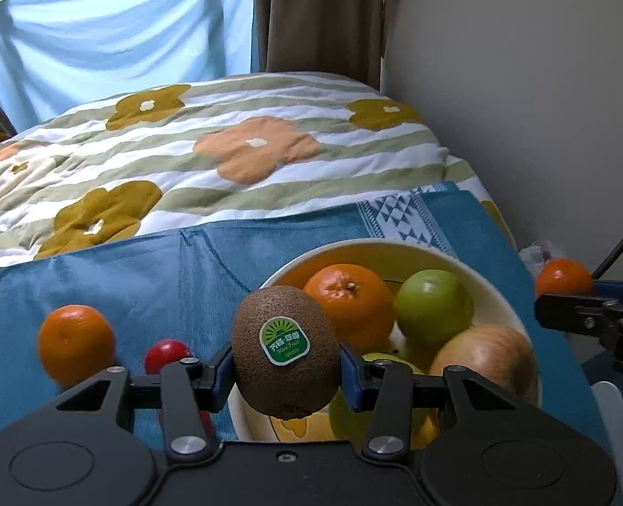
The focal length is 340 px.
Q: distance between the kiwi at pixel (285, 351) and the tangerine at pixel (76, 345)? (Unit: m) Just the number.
0.142
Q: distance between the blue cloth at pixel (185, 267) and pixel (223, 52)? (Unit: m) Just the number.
1.350
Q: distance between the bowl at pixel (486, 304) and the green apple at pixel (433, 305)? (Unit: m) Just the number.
0.064
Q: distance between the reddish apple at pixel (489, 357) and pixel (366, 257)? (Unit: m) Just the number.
0.122
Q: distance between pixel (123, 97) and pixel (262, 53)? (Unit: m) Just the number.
0.591
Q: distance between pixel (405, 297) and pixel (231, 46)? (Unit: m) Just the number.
1.442
